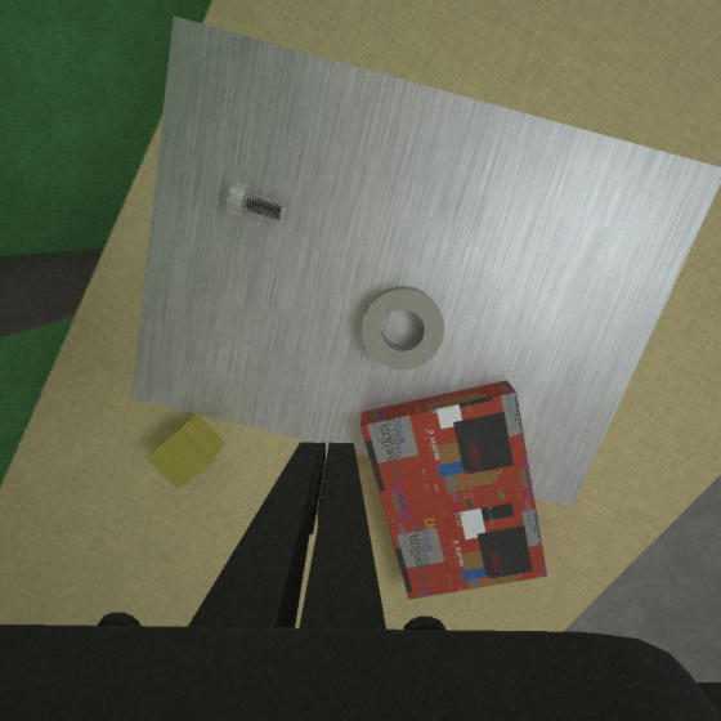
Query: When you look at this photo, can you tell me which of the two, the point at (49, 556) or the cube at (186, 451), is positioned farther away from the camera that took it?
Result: the point at (49, 556)
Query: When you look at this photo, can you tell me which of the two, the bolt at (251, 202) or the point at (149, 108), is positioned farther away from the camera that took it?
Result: the point at (149, 108)
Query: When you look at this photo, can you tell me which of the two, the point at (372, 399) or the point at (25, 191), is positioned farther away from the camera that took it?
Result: the point at (25, 191)
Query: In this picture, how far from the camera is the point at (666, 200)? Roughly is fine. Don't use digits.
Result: thirty-two centimetres
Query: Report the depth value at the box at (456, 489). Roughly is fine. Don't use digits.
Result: thirty-seven centimetres
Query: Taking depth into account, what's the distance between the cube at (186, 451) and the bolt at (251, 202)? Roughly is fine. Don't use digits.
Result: twenty centimetres
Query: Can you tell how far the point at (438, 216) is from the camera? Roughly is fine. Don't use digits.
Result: thirty-three centimetres
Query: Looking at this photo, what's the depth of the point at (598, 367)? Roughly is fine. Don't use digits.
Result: thirty-six centimetres
